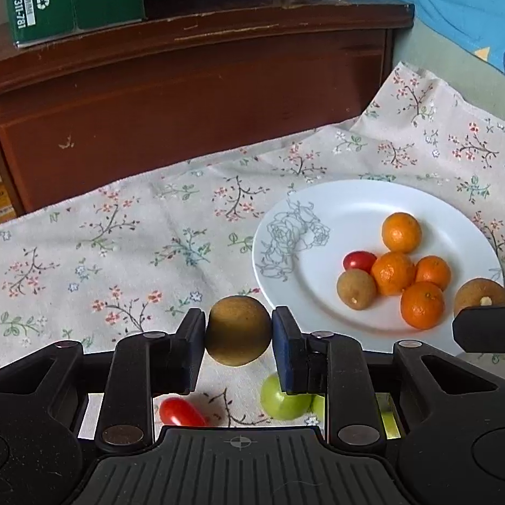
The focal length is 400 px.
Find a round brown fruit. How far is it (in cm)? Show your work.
Location: (356, 287)
Edge pixels: (339, 276), (373, 300)
Span in the image = √((373 - 339)² + (300 - 276)²) = 42 px
True span ≈ 2.9 cm
Depth = focal length · true span / span in the image = 400 · 2.9 / 42 = 27.6 cm
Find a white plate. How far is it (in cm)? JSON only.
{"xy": [305, 235], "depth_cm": 33.6}
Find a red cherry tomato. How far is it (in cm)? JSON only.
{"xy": [176, 411], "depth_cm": 20.8}
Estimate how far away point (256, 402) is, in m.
0.226
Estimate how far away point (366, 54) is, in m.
0.431
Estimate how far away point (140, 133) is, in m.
0.378
